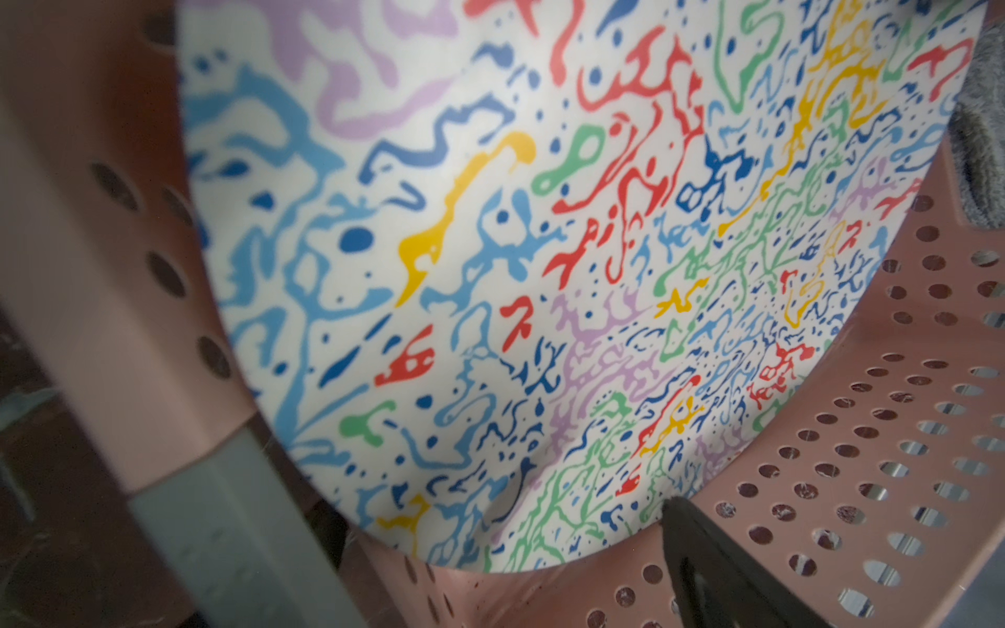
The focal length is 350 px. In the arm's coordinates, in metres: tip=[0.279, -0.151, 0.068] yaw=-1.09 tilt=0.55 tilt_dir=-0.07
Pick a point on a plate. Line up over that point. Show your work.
Plate: pixel (549, 221)
Where the gripper would land: (491, 492)
Error right in the image ~ 0.007 m
Error up in the image ~ 0.070 m
Image right, in the arm's axes = (cos(yaw), sin(yaw)) = (cos(-1.09), sin(-1.09)) = (0.462, -0.887)
Image up, in the arm's axes = (-sin(yaw), cos(yaw)) = (0.887, 0.462)
Move = error right * image right + error up * image up = 0.007 * (0.462, -0.887) + 0.070 * (0.887, 0.462) = (0.065, 0.026) m
Goal = tip + move = (0.279, -0.151) + (0.065, 0.026) = (0.344, -0.125) m
Length of the move = sqrt(0.065**2 + 0.026**2) = 0.070 m
Lined up to begin with (within 0.02 m)? 0.070 >= 0.02, so no
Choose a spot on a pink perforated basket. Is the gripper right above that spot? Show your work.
Pink perforated basket: pixel (860, 500)
Where the gripper would land: (491, 492)
Error right in the image ~ 0.166 m
Error up in the image ~ -0.028 m
Image right, in the arm's axes = (cos(yaw), sin(yaw)) = (cos(-1.09), sin(-1.09)) = (0.462, -0.887)
Image up, in the arm's axes = (-sin(yaw), cos(yaw)) = (0.887, 0.462)
Move = error right * image right + error up * image up = 0.166 * (0.462, -0.887) + (-0.028) * (0.887, 0.462) = (0.052, -0.160) m
Goal = tip + move = (0.279, -0.151) + (0.052, -0.160) = (0.331, -0.311) m
Length of the move = sqrt(0.052**2 + (-0.160)**2) = 0.168 m
Lined up (within 0.02 m)? 0.168 >= 0.02, so no
